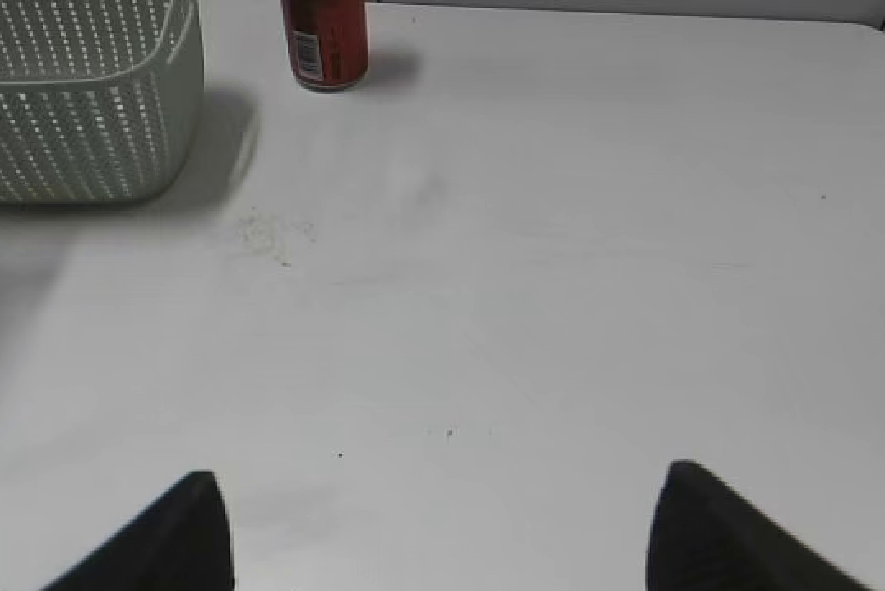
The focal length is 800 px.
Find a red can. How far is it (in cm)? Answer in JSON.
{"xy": [326, 32], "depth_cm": 52.5}
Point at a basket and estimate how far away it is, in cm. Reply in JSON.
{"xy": [60, 99], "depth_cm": 40.3}
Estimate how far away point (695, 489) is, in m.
0.11
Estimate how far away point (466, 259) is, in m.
0.46
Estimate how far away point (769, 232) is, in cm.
47.9
